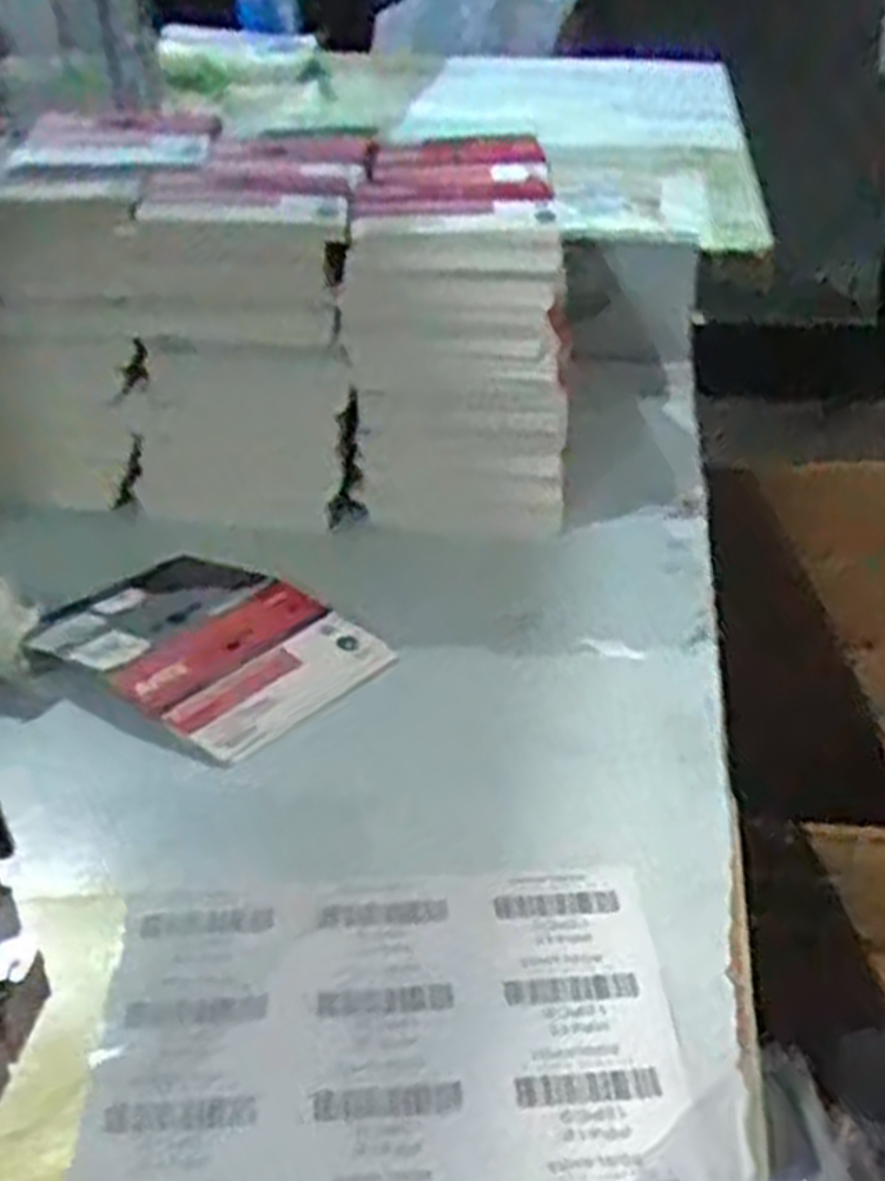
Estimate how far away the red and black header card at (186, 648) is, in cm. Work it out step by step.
Endpoints: (25, 641), (393, 660)
Real size ≈ 16.6 cm
Size in the image = sqrt((393 - 25)^2 + (660 - 641)^2) = 368 px
Focal length ≈ 1330 px
Distance from the camera = focal length * real size / size in the image = 1330 * 16.6 / 368 = 60.0 cm
